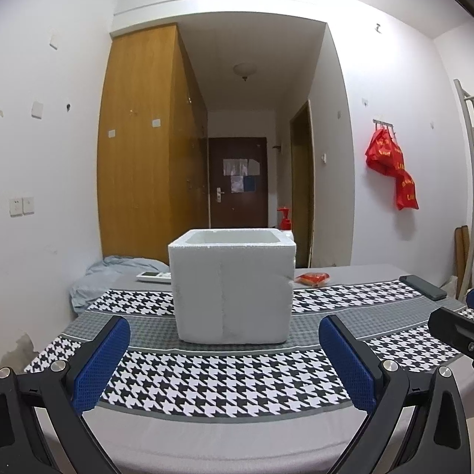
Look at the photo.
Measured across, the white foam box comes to 0.17 meters.
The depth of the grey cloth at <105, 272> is 1.37 meters.
